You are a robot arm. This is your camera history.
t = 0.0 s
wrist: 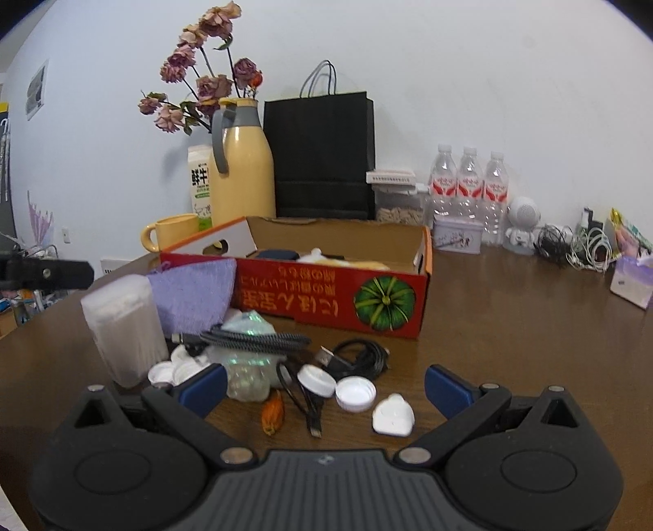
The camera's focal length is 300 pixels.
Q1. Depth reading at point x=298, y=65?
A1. Around 62.2 centimeters.

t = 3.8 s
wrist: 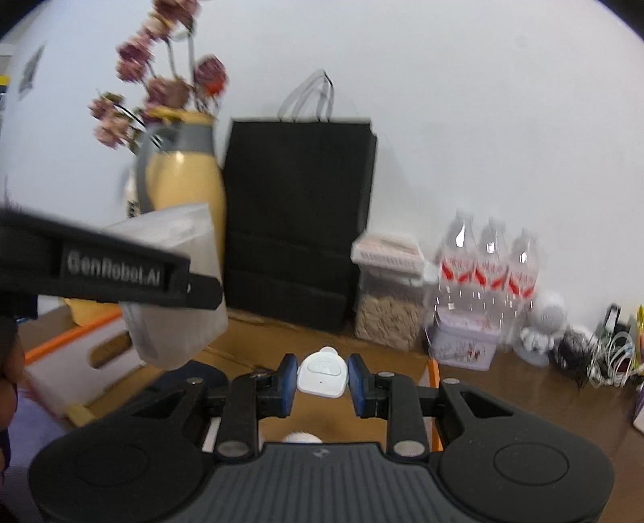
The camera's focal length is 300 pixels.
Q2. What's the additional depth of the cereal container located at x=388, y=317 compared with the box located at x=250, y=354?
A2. Around 8.8 centimeters.

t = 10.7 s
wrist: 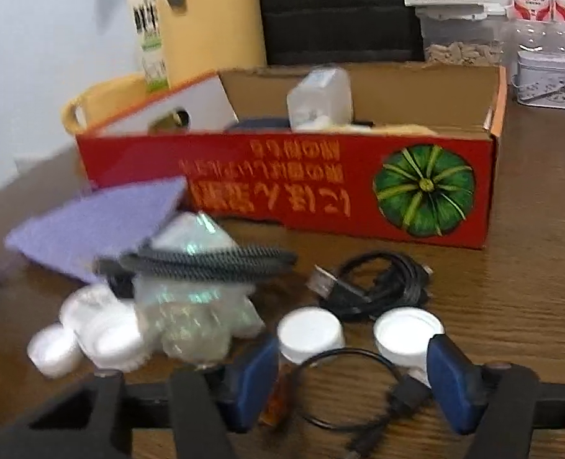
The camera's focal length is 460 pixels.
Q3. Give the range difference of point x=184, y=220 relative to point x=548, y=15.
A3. Around -27.8 centimeters.

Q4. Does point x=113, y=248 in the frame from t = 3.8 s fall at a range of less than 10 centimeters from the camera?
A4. Yes.

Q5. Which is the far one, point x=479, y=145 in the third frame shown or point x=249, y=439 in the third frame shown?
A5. Point x=479, y=145 in the third frame shown.

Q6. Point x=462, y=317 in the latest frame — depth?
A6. Around 21.0 centimeters.

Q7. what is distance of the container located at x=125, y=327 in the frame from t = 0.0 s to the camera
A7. Around 20.4 centimeters.

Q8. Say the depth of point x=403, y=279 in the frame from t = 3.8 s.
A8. Around 39.1 centimeters.

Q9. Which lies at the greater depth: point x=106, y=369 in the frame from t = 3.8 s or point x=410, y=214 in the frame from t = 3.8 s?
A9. Point x=410, y=214 in the frame from t = 3.8 s.

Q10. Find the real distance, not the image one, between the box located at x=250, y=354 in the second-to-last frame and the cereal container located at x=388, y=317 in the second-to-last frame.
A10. Around 20.4 centimeters.

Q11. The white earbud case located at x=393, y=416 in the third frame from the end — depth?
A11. Around 18.8 centimeters.

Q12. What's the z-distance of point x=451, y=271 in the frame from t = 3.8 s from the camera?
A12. Around 45.7 centimeters.

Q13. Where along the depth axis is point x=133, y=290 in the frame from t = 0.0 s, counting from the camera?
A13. Around 21.1 centimeters.

